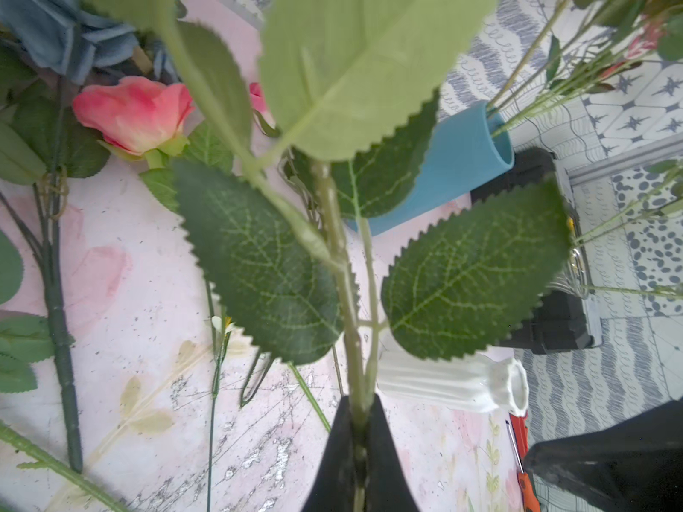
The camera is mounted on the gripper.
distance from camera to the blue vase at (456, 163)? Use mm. 285
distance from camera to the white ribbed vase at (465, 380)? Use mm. 301
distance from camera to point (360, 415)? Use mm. 83
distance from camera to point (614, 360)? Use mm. 598
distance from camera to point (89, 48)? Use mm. 222
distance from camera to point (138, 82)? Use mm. 225
